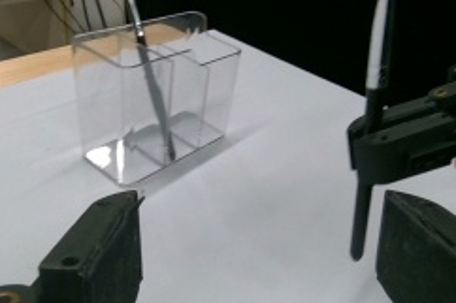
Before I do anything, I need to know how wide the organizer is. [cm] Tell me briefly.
My estimate is 13.4 cm.
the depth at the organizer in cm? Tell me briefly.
The depth is 28.5 cm.
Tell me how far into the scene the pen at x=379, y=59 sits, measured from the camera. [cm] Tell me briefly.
Somewhere near 16.8 cm.
